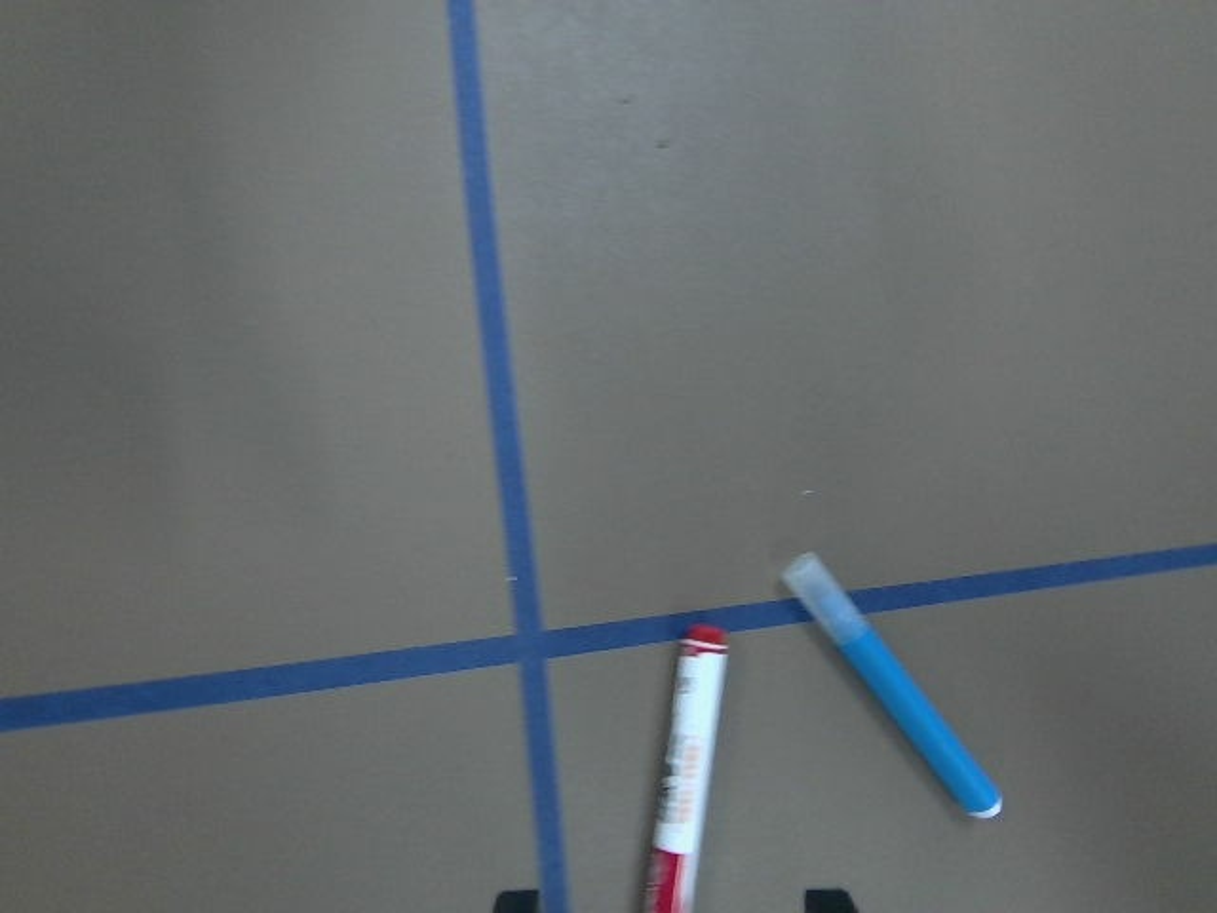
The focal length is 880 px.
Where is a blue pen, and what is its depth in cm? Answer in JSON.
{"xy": [809, 579], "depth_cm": 34.2}
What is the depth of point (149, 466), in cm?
28.7
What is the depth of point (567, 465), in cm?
32.8
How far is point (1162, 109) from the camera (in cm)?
42.8
